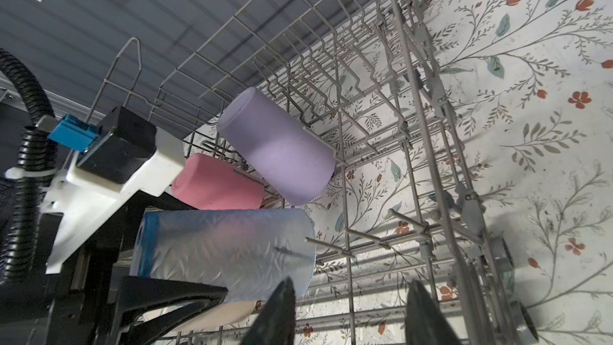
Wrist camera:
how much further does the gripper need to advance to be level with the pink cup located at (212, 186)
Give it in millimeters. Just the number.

248

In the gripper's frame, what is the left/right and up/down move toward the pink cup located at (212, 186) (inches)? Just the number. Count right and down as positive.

[-7.0, 5.7]

